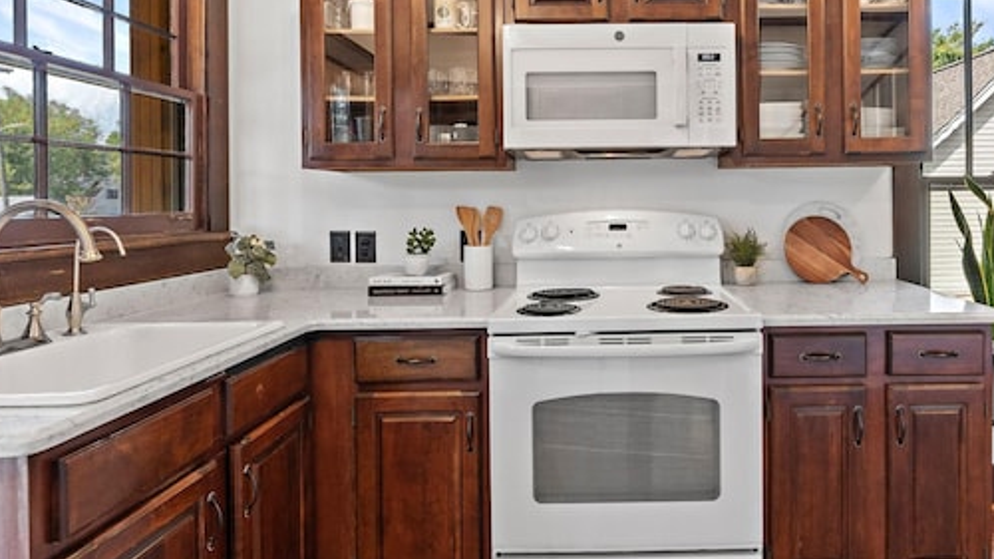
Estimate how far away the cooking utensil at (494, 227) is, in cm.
272.9
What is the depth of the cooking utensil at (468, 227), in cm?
270.7
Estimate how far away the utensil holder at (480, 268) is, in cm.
265.6
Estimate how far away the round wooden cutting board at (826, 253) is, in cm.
276.2
